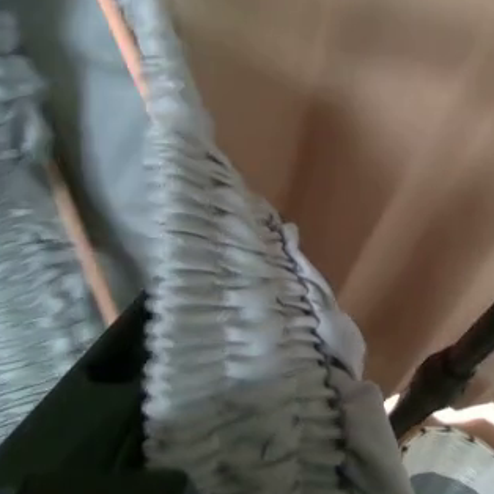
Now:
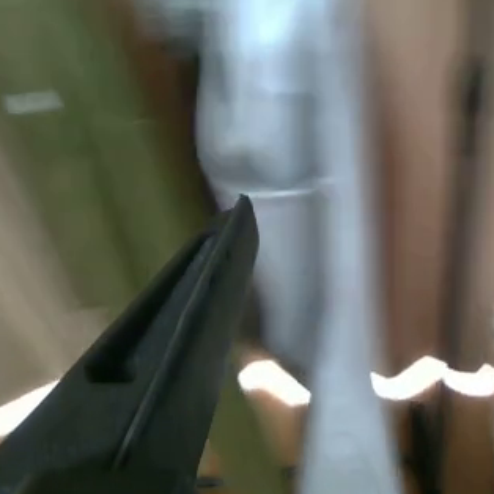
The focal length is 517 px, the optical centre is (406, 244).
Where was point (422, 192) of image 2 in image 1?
[367, 271]
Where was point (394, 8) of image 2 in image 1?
[393, 116]
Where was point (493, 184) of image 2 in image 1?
[446, 284]
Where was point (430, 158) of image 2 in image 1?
[386, 248]
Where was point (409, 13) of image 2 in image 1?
[411, 126]
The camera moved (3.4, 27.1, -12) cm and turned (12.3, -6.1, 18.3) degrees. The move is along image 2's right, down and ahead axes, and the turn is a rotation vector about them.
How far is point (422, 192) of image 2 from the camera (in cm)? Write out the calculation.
Match in image 1: (367, 271)
Lens distortion: small
Corrected for the turn = (367, 271) rotated by (-12.3, 6.1, -18.3) degrees = (450, 386)
Parallax in y = 386 − 192 = 194 px
Pixels from centre = 386 − 244 = 142 px
Depth = (focal length × move down − pixels from centre × move ahead) / parallax = (517 × 27.1 − 142 × (-12)) / 194 = (14010.7 − (-1704)) / 194 = 15714.7 / 194 = 81.0 cm
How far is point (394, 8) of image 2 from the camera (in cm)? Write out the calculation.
Match in image 1: (393, 116)
Lens distortion: small
Corrected for the turn = (393, 116) rotated by (-12.3, 6.1, -18.3) degrees = (426, 229)
Parallax in y = 229 − 8 = 221 px
Pixels from centre = 229 − 244 = -15 px
Depth = (focal length × move down − pixels from centre × move ahead) / parallax = (517 × 27.1 − (-15) × (-12)) / 221 = (14010.7 − 180) / 221 = 13830.7 / 221 = 62.6 cm
